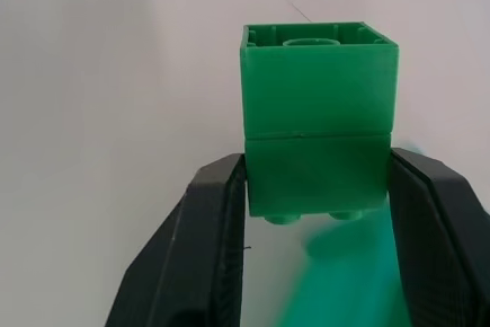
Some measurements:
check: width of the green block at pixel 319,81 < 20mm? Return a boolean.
False
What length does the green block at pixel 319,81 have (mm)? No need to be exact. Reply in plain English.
That's around 44mm.
